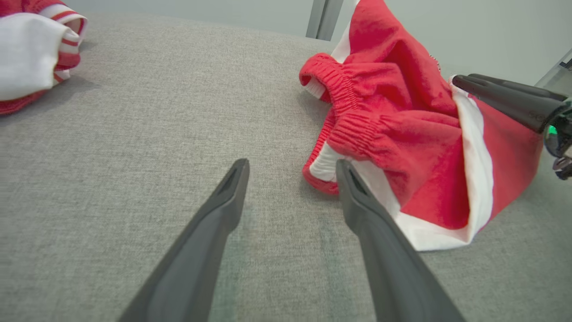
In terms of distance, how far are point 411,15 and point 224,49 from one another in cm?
61.6

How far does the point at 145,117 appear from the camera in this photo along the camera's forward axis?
15.7 centimetres

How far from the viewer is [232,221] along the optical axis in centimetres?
8.2

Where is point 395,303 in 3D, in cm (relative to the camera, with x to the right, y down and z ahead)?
(2.9, 3.9, 5.6)

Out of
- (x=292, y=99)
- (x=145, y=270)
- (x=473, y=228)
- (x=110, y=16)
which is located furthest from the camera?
(x=110, y=16)

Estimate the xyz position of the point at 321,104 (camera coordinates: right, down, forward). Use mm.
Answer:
(33, -46, 204)

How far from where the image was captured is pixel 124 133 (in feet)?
0.475

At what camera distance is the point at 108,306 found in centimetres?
9.1

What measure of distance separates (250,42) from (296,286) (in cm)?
27.0

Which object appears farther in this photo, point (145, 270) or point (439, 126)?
point (439, 126)

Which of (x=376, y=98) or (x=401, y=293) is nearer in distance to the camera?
(x=401, y=293)

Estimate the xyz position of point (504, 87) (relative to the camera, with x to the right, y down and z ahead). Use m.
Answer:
(0.182, -0.056, 0.173)

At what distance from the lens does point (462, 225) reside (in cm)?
14.5

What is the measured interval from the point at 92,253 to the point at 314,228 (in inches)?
4.50

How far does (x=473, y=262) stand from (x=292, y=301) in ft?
0.397

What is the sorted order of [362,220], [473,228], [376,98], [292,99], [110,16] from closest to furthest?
[362,220] → [473,228] → [376,98] → [292,99] → [110,16]

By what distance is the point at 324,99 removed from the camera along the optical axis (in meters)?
0.205

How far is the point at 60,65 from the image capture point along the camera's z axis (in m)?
0.147

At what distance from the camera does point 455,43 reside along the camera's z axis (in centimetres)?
67.1

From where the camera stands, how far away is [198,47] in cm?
23.9

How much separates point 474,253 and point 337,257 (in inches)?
3.84

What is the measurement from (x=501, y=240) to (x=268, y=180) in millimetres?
171

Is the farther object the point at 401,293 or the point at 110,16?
the point at 110,16
